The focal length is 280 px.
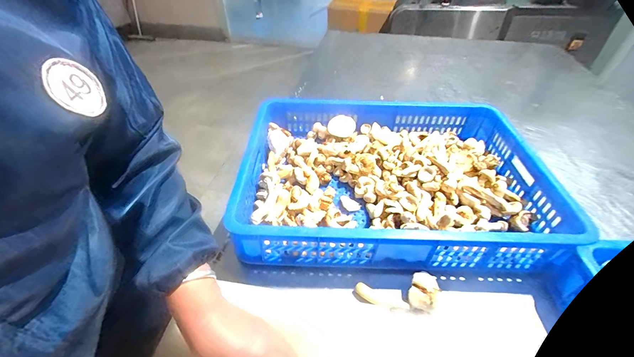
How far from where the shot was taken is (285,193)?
565 millimetres

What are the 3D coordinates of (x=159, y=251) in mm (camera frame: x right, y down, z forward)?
(-166, 77, 296)

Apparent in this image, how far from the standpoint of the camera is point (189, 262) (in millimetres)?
308

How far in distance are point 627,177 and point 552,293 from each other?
19.04 inches

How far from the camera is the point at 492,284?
1.609 feet

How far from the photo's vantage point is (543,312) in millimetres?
463

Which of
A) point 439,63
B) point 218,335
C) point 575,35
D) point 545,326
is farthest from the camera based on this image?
point 575,35

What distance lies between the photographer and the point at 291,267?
19.39 inches

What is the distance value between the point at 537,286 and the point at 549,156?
0.50m

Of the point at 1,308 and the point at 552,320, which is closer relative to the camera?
the point at 1,308

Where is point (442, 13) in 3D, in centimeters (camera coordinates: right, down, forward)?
(88.6, -116.2, 197.7)

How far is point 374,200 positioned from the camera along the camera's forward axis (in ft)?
1.87

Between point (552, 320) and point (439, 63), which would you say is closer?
point (552, 320)

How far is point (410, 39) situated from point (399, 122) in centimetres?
100.5

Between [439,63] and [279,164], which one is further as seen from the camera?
[439,63]

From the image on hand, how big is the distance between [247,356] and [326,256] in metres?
0.22

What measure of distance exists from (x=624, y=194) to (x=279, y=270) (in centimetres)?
80.8

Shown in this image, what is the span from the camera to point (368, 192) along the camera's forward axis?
1.898ft

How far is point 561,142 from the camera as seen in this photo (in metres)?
0.83

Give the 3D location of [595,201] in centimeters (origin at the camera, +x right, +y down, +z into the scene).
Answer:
(63.5, 5.2, 64.1)

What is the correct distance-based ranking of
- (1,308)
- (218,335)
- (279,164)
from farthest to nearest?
(279,164), (218,335), (1,308)

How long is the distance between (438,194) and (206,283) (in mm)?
489

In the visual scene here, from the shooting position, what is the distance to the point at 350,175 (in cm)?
63.2
